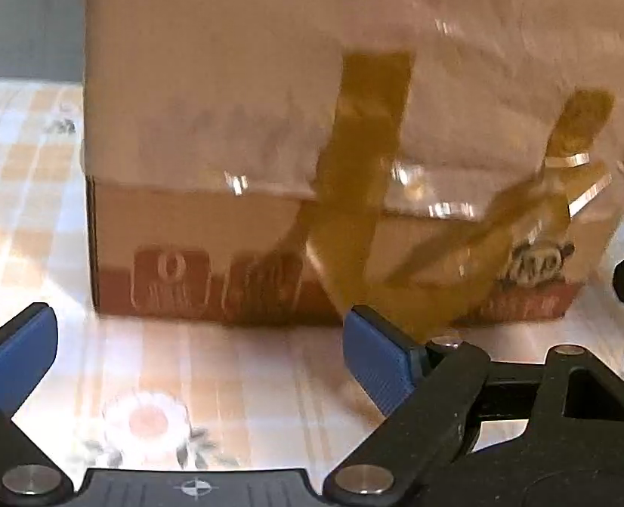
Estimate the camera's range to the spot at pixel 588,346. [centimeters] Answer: Judging by eye, the spot at pixel 588,346 is 34.0 cm from the camera.
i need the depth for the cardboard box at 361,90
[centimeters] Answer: Along the camera's viewing axis, the cardboard box at 361,90 is 21.3 cm out.
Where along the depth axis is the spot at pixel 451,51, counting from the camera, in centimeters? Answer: Judging by eye, the spot at pixel 451,51 is 20.8 cm from the camera.
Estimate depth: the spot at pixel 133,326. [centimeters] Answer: From the viewpoint of this photo, the spot at pixel 133,326 is 27.9 cm away.
